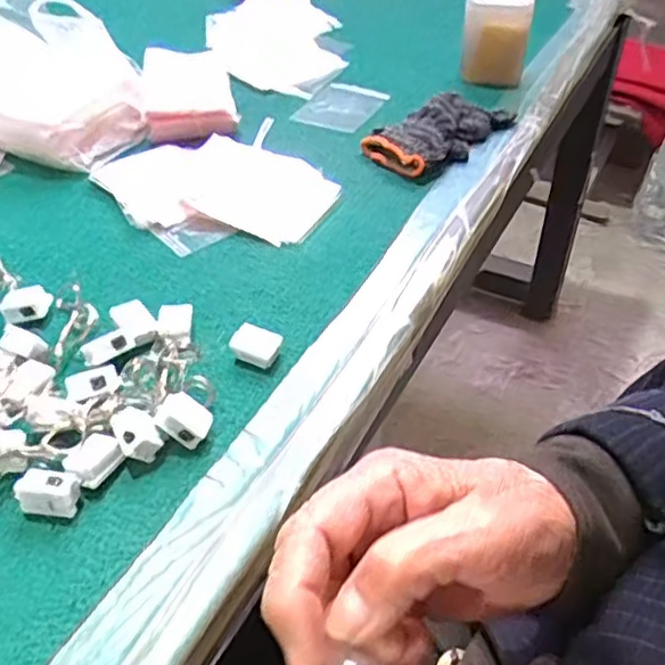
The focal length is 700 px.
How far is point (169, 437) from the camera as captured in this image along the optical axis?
1.261ft

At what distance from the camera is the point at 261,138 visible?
63.7cm

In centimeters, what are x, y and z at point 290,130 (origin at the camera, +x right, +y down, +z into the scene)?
(-3.8, -18.9, 66.1)

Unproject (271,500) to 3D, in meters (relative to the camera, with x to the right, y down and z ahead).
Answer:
(-0.031, 0.087, 0.366)

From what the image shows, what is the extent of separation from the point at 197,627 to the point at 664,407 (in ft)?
0.741

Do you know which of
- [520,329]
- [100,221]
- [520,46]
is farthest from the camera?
[520,329]

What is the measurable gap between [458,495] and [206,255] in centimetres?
32.7

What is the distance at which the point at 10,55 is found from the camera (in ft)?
2.011

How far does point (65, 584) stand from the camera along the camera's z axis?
33.3 cm

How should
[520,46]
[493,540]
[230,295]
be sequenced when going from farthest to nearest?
[520,46] > [230,295] > [493,540]

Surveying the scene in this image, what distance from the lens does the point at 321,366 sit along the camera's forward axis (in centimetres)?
43.2

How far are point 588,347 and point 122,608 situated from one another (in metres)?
1.107

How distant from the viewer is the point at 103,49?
63.4 cm

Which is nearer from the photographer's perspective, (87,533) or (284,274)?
(87,533)

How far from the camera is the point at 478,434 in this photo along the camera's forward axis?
1077 mm

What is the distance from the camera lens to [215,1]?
91.3 cm

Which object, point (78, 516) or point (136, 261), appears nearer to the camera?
point (78, 516)

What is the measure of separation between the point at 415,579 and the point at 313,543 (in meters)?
0.033

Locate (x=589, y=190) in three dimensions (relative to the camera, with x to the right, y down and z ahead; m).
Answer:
(0.596, -0.329, 1.592)

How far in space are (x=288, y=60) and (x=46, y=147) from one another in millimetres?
299

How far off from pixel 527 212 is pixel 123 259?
4.026 ft

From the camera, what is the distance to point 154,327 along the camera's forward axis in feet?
1.452
